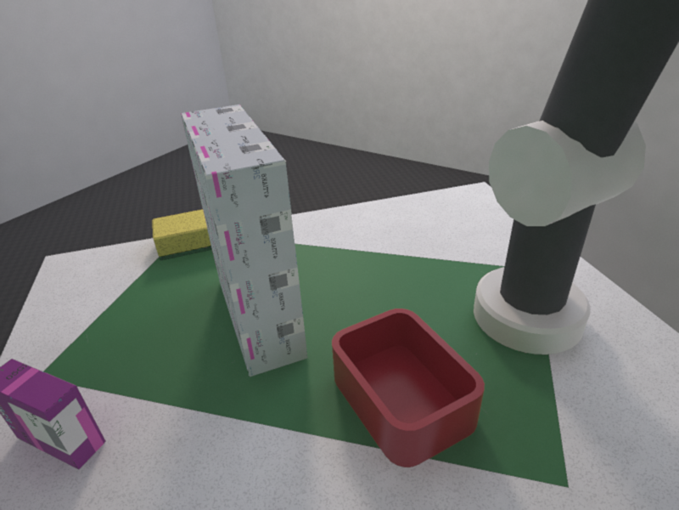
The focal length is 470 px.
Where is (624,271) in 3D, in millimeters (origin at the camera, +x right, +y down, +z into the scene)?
(465, 27, 761)

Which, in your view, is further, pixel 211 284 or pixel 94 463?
pixel 211 284

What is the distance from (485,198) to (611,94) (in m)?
0.425

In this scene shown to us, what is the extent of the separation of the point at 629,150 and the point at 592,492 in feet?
0.900

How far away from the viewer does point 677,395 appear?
0.426 metres

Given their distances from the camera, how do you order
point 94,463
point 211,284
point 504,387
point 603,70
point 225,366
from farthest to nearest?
point 211,284 > point 225,366 > point 504,387 > point 94,463 > point 603,70

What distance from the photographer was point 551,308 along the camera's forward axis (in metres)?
0.468

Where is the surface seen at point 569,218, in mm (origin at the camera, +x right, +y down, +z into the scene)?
(202, -32, 409)

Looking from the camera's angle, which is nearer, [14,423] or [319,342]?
[14,423]

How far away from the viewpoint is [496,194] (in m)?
0.433

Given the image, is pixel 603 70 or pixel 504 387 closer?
pixel 603 70

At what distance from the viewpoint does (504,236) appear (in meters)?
0.661

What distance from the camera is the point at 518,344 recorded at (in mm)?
471

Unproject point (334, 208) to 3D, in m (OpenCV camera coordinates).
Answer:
(-0.008, -0.075, 0.751)

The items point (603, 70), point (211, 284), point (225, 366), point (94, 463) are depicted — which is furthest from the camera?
point (211, 284)

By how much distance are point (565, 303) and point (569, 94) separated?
219 mm

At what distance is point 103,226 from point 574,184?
2602mm

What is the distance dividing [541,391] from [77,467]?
0.413 m

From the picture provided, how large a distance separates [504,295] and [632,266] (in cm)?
38.7

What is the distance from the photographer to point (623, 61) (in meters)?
0.321

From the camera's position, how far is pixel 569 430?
40.1 cm

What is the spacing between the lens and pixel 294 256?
1.347 ft

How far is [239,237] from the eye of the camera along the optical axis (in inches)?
14.97
